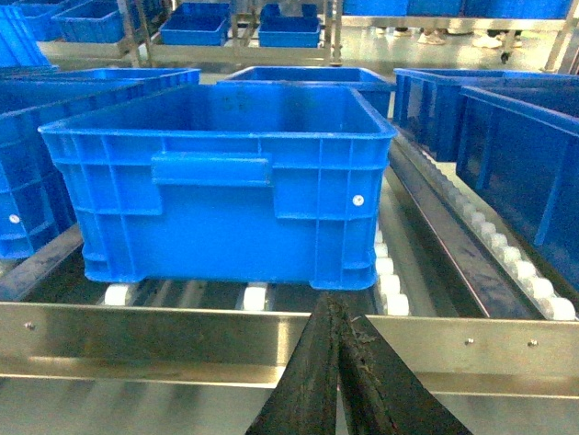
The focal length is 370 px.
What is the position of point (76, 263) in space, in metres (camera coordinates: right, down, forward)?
(-0.244, 0.053, 0.425)

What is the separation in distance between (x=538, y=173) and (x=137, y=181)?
1.590ft

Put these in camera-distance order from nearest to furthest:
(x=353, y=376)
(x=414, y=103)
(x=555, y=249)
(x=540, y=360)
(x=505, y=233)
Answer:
(x=353, y=376) → (x=540, y=360) → (x=555, y=249) → (x=505, y=233) → (x=414, y=103)

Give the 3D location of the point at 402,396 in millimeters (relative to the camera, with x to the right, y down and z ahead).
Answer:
(21, 33, 66)

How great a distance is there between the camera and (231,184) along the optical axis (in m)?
0.320

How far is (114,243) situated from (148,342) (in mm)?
107

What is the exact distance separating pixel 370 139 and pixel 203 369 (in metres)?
0.265

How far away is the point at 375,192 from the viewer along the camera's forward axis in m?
0.339

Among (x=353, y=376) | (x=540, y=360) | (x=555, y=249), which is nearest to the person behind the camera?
(x=353, y=376)

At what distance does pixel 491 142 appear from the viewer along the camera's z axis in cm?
60.2

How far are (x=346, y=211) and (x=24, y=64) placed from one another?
1154mm

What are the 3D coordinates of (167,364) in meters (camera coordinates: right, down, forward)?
(-0.117, 0.142, 0.353)

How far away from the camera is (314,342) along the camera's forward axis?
77mm

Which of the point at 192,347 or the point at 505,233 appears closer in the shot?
the point at 192,347

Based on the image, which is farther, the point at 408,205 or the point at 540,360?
the point at 408,205

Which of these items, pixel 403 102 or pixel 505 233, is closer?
pixel 505 233

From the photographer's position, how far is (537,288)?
400 millimetres

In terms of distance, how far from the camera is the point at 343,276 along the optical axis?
375 mm

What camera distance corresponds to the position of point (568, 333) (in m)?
0.318

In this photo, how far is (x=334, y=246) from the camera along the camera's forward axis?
14.19 inches

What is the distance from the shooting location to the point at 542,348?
0.326 m

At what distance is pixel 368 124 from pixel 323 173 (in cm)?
11.7

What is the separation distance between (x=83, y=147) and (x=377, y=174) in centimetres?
26.3
